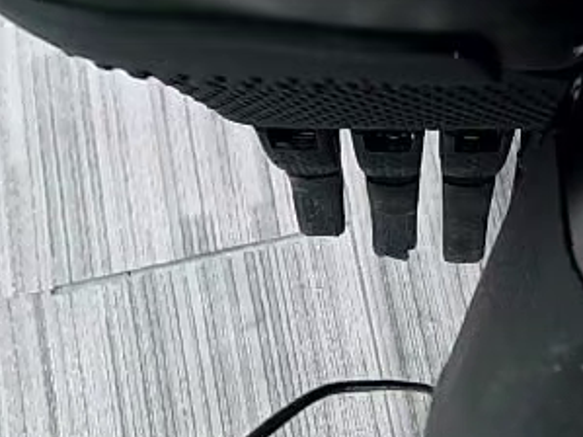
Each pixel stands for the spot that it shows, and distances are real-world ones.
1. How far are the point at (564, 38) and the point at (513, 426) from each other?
45 mm
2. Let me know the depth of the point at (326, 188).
140 mm
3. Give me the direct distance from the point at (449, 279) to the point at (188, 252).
257 mm
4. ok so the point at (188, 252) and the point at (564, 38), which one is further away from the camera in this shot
the point at (188, 252)
